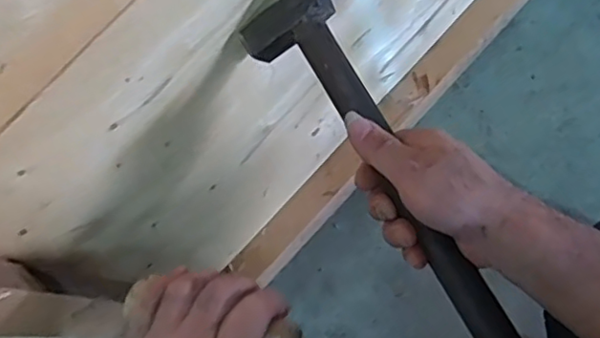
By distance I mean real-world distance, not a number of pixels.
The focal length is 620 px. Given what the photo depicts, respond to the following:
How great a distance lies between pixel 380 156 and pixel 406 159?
1.9cm

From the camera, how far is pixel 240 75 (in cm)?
51.7

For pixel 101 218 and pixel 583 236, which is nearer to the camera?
pixel 583 236

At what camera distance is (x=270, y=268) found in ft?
2.48

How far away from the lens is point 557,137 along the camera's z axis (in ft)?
2.47

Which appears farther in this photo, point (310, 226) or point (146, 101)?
point (310, 226)

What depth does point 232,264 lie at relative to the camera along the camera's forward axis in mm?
730

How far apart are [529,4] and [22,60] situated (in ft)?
2.06

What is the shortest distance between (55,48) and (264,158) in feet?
0.92

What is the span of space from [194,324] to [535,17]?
0.61 metres

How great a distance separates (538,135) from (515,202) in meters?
0.44

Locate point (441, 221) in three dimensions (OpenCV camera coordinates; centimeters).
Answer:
(8.8, 3.2, 37.7)

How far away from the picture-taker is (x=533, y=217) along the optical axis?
354 millimetres

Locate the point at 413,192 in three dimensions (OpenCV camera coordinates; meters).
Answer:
(0.071, 0.015, 0.382)

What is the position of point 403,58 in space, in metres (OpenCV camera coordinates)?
(0.121, -0.129, 0.707)

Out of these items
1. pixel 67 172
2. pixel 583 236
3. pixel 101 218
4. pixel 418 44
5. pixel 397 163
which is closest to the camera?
pixel 583 236

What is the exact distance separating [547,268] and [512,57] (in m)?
0.48

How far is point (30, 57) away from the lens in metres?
0.37

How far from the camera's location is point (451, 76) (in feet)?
2.42

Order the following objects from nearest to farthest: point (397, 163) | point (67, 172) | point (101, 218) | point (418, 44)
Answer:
point (397, 163) < point (67, 172) < point (101, 218) < point (418, 44)

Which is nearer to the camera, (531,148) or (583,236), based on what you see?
(583,236)

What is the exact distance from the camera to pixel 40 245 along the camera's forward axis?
1.553ft

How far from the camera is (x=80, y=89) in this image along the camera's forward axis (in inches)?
16.22
